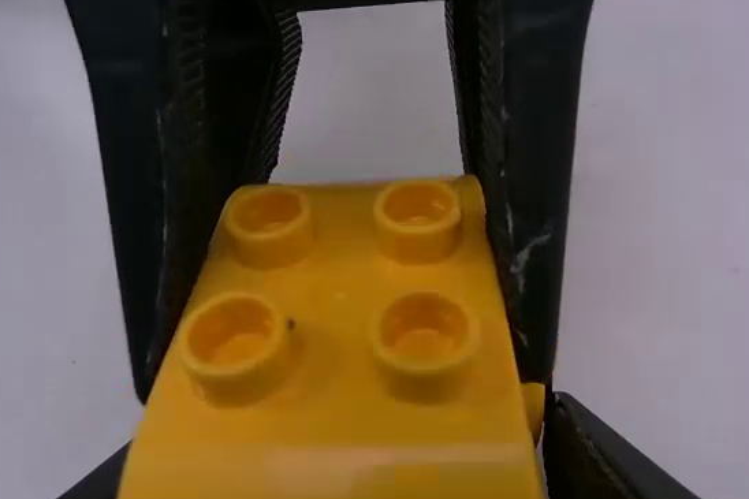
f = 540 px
In the plane perpendicular to the gripper's axis, the tool must move to align with the yellow block seen at (335, 409) by 0.2 inches to the left and 1.5 inches up.
The distance from the camera to the yellow block seen at (335, 409) is 1.9 inches.
